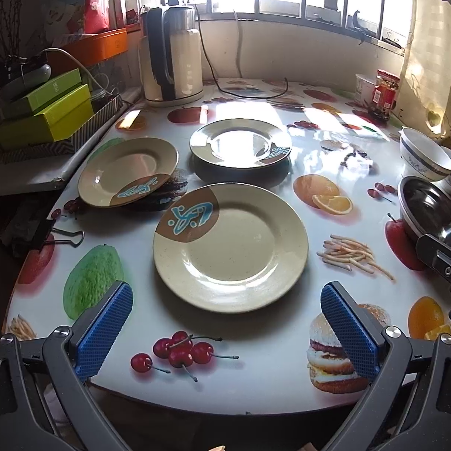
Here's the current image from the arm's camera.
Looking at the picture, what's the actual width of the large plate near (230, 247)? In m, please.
Best guess: 0.145 m.
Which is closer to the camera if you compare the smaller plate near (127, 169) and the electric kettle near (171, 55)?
The smaller plate, by the look of it.
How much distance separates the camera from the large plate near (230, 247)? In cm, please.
Close to 21.6 cm.
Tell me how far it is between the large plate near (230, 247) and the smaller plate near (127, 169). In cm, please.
It comes to 18.6 cm.
